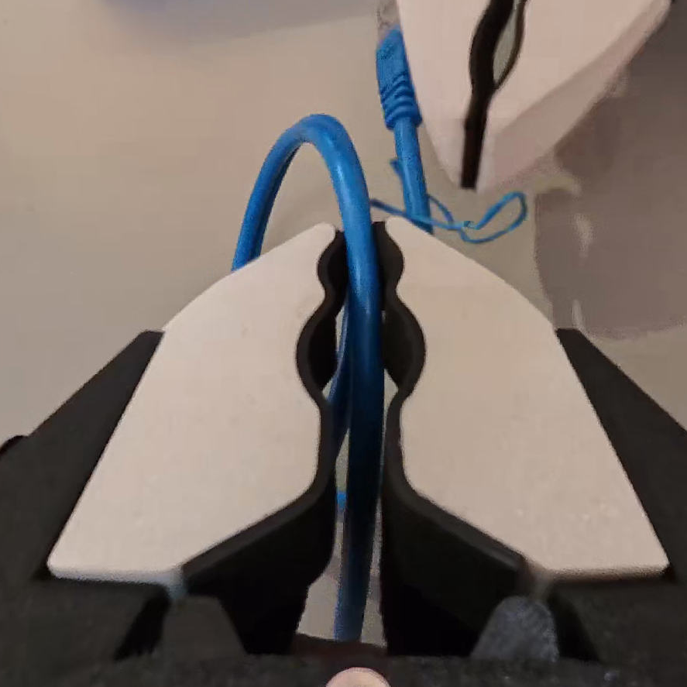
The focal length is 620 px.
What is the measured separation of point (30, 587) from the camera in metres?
0.066

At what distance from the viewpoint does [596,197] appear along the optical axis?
0.199 meters

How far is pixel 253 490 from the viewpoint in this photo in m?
0.074

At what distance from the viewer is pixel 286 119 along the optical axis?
275 mm

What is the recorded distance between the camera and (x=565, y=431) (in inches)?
3.09

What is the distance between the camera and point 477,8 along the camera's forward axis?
0.414 feet

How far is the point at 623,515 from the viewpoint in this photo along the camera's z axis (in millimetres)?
69

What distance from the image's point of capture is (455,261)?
0.358ft

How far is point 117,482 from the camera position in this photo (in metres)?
0.075
